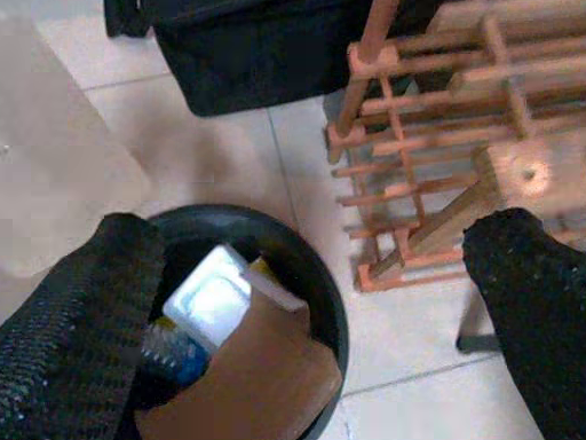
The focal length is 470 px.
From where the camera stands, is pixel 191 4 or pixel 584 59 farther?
pixel 191 4

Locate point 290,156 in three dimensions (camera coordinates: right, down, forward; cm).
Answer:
(-0.6, -9.9, 71.2)

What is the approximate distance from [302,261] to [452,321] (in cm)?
30.8

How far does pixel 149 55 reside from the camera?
74.7 cm

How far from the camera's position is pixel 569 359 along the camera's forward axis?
0.232 ft

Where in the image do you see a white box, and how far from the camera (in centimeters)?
(207, 299), 51.0 centimeters

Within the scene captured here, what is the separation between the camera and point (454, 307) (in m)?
0.65

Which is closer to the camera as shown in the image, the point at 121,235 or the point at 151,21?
the point at 121,235

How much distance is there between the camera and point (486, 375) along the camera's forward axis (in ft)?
2.08

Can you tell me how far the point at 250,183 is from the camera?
27.47 inches

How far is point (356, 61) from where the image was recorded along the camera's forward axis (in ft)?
1.49

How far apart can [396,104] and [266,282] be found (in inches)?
8.47

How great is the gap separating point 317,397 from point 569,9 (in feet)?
1.08

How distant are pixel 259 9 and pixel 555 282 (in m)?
0.52

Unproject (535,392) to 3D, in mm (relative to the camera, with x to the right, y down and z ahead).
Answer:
(41, 29, 80)

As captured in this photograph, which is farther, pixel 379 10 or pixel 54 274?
pixel 379 10

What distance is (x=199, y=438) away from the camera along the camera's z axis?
0.42 m

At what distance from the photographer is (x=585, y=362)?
6.7cm
